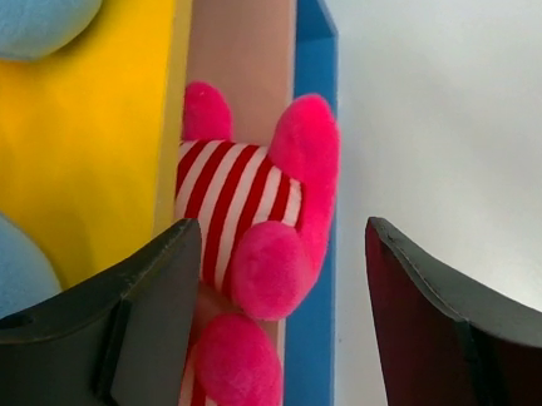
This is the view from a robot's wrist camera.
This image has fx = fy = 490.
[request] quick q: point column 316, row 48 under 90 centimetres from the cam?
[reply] yes
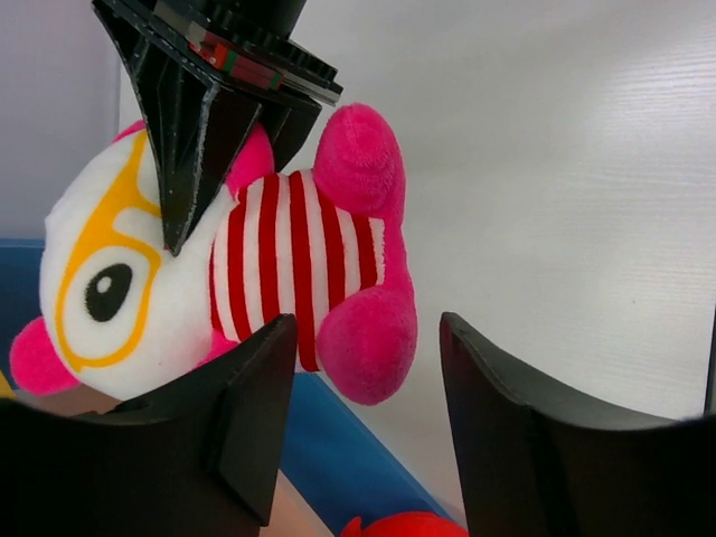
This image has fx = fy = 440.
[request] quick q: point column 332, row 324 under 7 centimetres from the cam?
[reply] no
